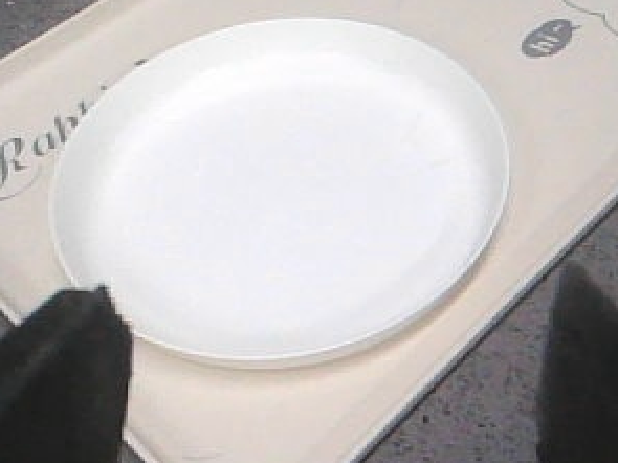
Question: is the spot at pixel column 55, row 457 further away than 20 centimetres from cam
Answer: Nope

